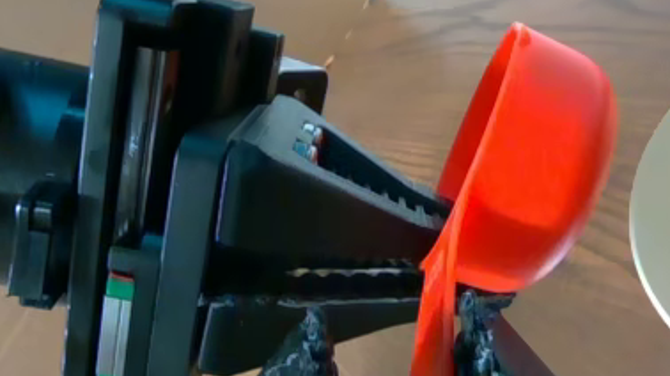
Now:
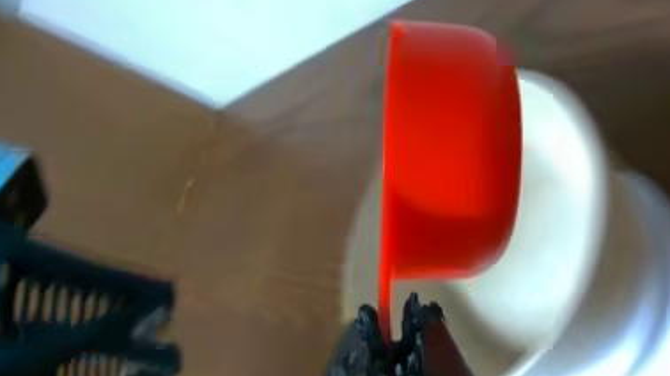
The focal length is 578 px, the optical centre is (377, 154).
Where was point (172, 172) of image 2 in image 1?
[314, 45]
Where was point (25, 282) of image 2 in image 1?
moved
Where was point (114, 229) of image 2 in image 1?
hidden
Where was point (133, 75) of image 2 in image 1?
out of view
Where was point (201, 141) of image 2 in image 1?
[349, 19]
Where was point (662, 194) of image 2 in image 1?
out of view
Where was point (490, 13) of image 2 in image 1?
out of view
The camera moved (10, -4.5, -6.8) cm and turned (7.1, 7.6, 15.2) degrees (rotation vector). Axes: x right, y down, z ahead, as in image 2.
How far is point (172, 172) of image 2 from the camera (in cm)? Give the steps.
In image 1: (314, 45)
Lens distortion: small
Without the rotation = (314, 45) rotated by (-7.1, -7.6, -15.2) degrees = (220, 146)
Disparity in x = 220 - 172 = 48 px
Pixels from centre = 220 - 377 = -157 px
Depth = (focal length × move right - pixels from centre × move ahead) / disparity = (578 × 10 - (-157) × (-6.8)) / 48 = (5780 - 1067.6) / 48 = 4712.4 / 48 = 98.2 cm
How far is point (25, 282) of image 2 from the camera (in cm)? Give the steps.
In image 1: it moved, so can't triangulate
Depth ≈ 22.3 cm
